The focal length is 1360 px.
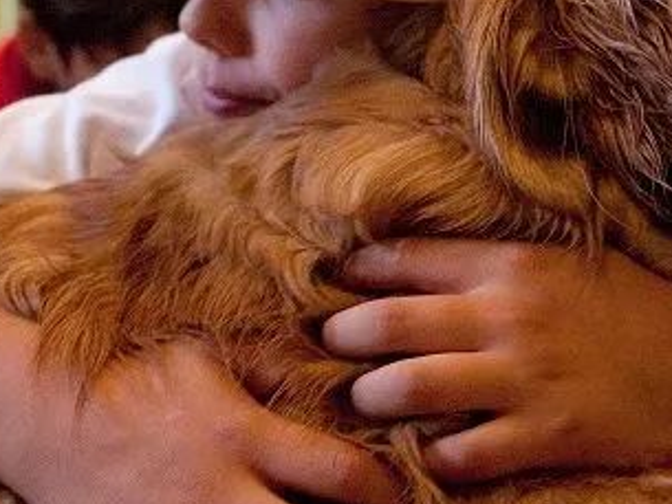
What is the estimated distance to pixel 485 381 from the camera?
726mm

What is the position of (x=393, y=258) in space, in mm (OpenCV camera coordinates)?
(33, 4, 776)

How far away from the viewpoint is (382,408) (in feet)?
2.39

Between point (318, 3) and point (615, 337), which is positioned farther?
point (318, 3)

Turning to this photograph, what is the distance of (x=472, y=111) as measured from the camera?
2.62 feet

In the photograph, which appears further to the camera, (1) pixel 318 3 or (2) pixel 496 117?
(1) pixel 318 3

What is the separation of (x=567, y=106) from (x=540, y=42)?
0.15ft

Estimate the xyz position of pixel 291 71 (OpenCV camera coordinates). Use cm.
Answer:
(-3, -14, 103)

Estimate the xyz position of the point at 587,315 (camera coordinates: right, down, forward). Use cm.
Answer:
(14, 4, 76)

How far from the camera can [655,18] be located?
847mm

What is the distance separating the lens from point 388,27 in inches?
39.0

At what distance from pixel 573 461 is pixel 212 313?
0.72 ft

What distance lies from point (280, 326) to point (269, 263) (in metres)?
0.04

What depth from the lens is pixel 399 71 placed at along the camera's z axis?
0.91 m

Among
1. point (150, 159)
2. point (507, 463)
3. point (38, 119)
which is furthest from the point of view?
point (38, 119)

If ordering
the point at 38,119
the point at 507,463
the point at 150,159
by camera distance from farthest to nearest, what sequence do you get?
1. the point at 38,119
2. the point at 150,159
3. the point at 507,463

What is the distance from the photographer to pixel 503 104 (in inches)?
31.2

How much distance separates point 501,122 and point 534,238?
0.23 feet

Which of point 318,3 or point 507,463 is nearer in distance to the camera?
point 507,463

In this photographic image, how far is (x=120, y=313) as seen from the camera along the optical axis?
2.66ft

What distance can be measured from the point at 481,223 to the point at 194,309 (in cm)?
17

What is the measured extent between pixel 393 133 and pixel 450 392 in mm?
174

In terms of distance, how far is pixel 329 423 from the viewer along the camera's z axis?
29.4 inches
